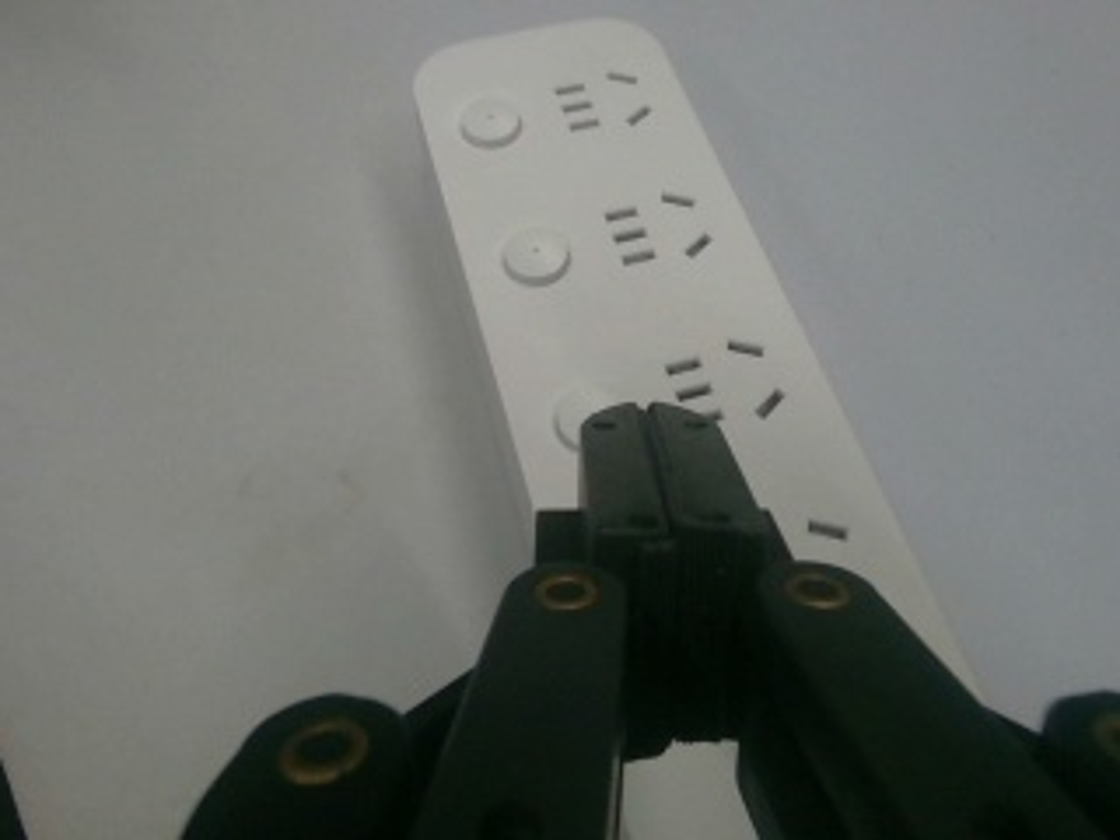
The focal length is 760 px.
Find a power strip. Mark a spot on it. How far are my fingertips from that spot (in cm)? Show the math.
Where the fingertips would meet: at (619, 464), depth: about 11.2 cm
Power strip: at (628, 302), depth: about 16.7 cm
Ahead = object depth - fingertip depth = 16.7 - 11.2 = 5.5 cm
Right of the fingertips: about 0.6 cm
Down from the fingertips: about -3.2 cm
Distance = sqrt(ahead^2 + right^2 + down^2) = sqrt(5.5^2 + 0.6^2 + (-3.2)^2) = 6.4 cm
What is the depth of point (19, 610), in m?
0.166
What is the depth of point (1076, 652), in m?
0.167
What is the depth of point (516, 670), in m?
0.061
